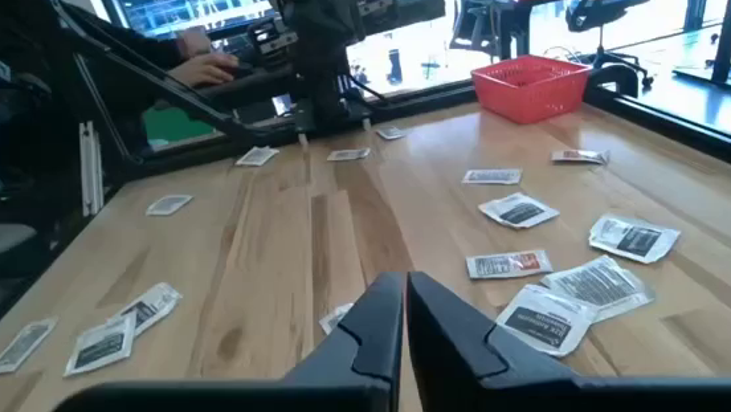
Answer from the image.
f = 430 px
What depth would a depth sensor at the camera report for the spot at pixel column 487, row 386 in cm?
5.5 centimetres or so.
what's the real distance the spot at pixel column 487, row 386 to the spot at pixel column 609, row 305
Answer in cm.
That's roughly 27.4 centimetres.
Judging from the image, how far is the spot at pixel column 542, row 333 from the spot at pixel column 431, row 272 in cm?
Approximately 10.3 centimetres.
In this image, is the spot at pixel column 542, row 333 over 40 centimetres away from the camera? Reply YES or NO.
NO.
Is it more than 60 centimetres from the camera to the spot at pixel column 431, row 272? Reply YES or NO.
NO.
